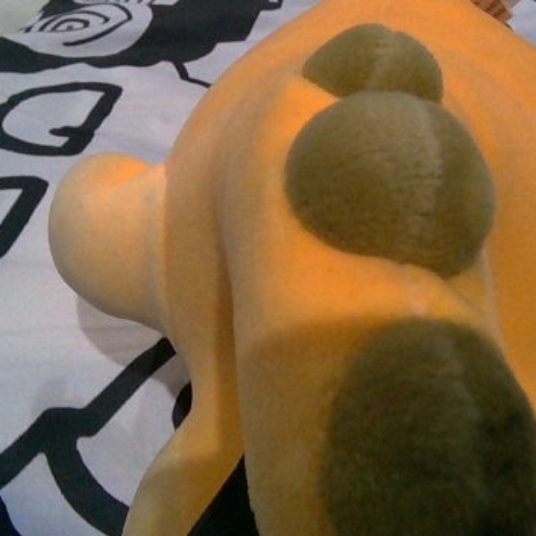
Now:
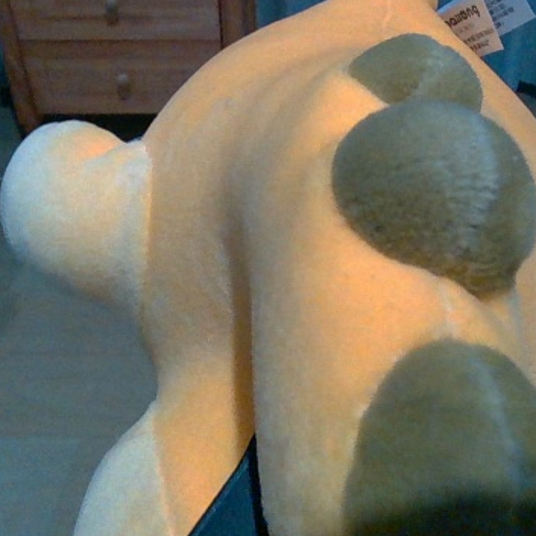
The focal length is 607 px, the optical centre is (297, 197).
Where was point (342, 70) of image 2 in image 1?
moved
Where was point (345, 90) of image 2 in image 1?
moved
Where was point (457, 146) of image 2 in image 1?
moved
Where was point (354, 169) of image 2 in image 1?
moved
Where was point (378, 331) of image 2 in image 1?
moved
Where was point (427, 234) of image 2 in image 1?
moved
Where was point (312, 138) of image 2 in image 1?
moved
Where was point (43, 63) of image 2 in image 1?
hidden
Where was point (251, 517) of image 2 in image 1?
on the gripper
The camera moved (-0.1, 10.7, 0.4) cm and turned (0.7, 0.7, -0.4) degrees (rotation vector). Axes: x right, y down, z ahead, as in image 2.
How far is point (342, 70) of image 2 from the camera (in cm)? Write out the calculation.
In image 1: it moved, so can't triangulate
Depth: about 8.6 cm
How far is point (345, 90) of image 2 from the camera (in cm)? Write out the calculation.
In image 1: it moved, so can't triangulate
Depth: about 8.1 cm
